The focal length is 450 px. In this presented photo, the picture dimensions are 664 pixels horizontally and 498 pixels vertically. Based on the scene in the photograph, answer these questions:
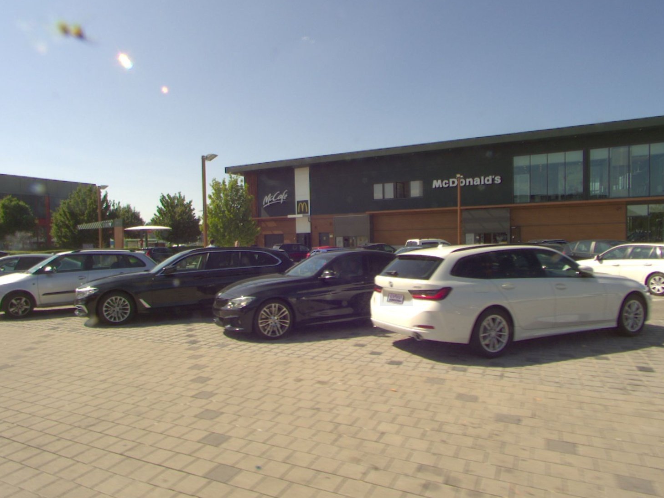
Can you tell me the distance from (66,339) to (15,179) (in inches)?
2873

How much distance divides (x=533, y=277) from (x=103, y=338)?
272 inches

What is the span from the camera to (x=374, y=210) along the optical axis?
137 feet

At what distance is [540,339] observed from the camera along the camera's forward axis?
20.7ft

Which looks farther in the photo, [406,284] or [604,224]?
[604,224]

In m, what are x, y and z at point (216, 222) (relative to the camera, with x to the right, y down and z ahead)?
(-5.85, -1.30, 22.46)

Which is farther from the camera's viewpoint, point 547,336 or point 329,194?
point 329,194

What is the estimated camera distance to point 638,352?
624cm

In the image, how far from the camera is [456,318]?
5675 mm

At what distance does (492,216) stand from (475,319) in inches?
1296

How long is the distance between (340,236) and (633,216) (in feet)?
75.3

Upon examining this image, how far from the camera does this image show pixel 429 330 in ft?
18.7

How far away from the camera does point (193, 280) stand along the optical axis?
9385mm

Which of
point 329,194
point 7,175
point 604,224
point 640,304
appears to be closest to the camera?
point 640,304

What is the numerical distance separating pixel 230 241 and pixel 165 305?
46.9 feet

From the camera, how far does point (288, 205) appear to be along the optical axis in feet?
150

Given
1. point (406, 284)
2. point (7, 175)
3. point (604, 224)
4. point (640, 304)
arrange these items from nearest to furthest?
point (406, 284), point (640, 304), point (604, 224), point (7, 175)

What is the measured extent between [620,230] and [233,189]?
93.7 feet

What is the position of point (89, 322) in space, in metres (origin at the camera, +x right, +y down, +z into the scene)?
(-5.12, 1.49, 9.24)

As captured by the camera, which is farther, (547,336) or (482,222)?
(482,222)

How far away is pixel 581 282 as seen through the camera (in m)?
6.65

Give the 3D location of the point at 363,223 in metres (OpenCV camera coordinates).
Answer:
(2.81, -2.24, 41.22)

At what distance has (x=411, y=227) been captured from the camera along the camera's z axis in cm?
4050
